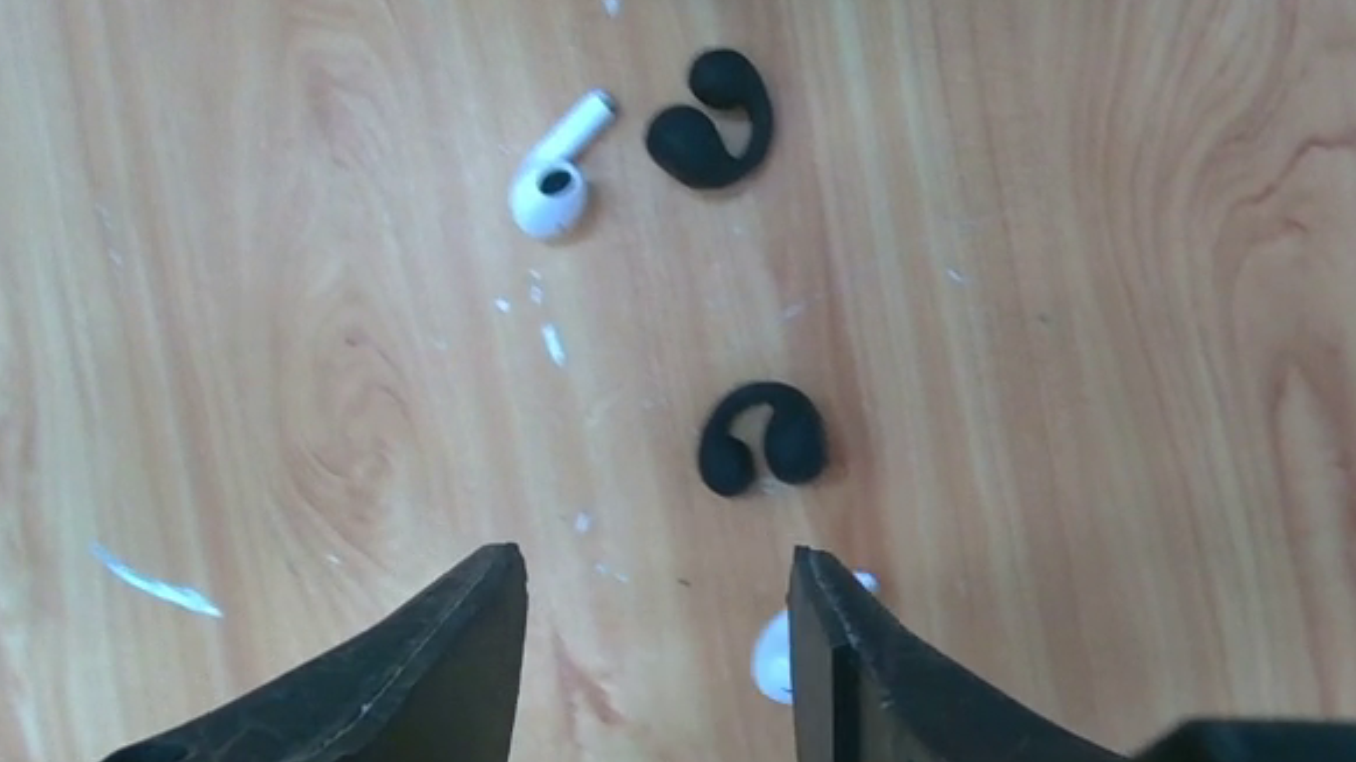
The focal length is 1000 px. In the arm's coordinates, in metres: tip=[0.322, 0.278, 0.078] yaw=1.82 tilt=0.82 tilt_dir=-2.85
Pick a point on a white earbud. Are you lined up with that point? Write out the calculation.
White earbud: pixel (546, 192)
Where the gripper would land if lowered vertically: (675, 523)
Gap right in the image ~ -0.024 m
Gap up in the image ~ 0.067 m
Image right, in the arm's axes = (cos(yaw), sin(yaw)) = (cos(1.82), sin(1.82)) = (-0.247, 0.969)
Image up, in the arm's axes = (-sin(yaw), cos(yaw)) = (-0.969, -0.247)
Move = gap right * image right + gap up * image up = -0.024 * (-0.247, 0.969) + 0.067 * (-0.969, -0.247) = (-0.059, -0.040) m
New position = tip + move = (0.322, 0.278) + (-0.059, -0.040) = (0.263, 0.238) m
Length of the move = sqrt((-0.059)**2 + (-0.040)**2) = 0.071 m
Lined up (within 0.02 m)? 0.071 >= 0.02, so no
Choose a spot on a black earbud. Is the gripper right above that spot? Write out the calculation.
Black earbud: pixel (725, 82)
Where the gripper would land if lowered vertically: (675, 523)
Gap right in the image ~ 0.012 m
Gap up in the image ~ 0.087 m
Image right, in the arm's axes = (cos(yaw), sin(yaw)) = (cos(1.82), sin(1.82)) = (-0.247, 0.969)
Image up, in the arm's axes = (-sin(yaw), cos(yaw)) = (-0.969, -0.247)
Move = gap right * image right + gap up * image up = 0.012 * (-0.247, 0.969) + 0.087 * (-0.969, -0.247) = (-0.087, -0.010) m
New position = tip + move = (0.322, 0.278) + (-0.087, -0.010) = (0.235, 0.268) m
Length of the move = sqrt((-0.087)**2 + (-0.010)**2) = 0.088 m
Lined up (within 0.02 m)? 0.088 >= 0.02, so no
